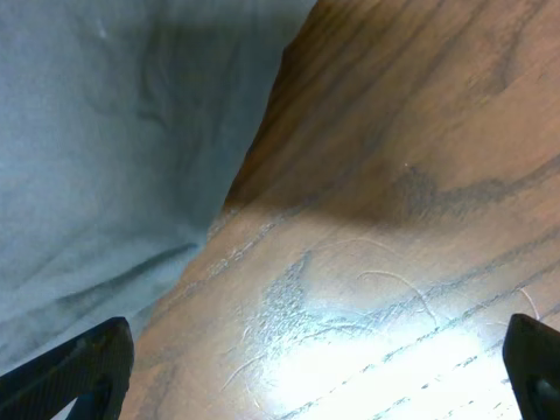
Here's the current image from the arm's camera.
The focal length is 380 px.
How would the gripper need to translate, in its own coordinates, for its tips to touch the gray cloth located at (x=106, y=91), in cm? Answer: left 8.6 / up 5.1 / forward 8.8
